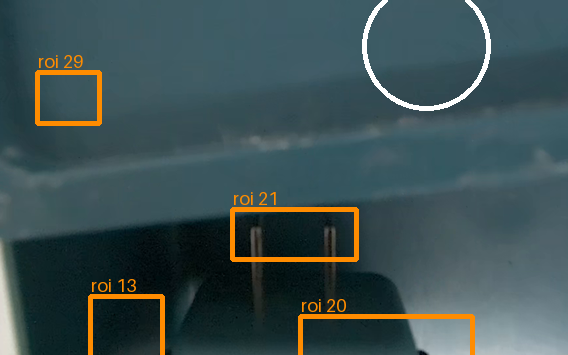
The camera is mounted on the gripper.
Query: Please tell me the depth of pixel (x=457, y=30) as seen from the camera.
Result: ~4.0 centimeters
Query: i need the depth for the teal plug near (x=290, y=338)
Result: ~7.4 centimeters
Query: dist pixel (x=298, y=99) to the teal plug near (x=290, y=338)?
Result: ~4.4 centimeters
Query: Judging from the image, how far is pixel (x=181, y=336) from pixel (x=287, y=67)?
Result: ~4.9 centimeters
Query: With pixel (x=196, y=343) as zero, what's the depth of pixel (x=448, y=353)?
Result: ~5.2 centimeters
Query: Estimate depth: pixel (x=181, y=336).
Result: ~7.4 centimeters
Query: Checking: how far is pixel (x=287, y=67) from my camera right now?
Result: ~4.2 centimeters
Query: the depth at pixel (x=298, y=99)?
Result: ~4.2 centimeters
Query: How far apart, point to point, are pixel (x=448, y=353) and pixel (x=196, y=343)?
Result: ~8.0 centimeters
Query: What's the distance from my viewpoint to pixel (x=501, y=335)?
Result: ~12.1 centimeters
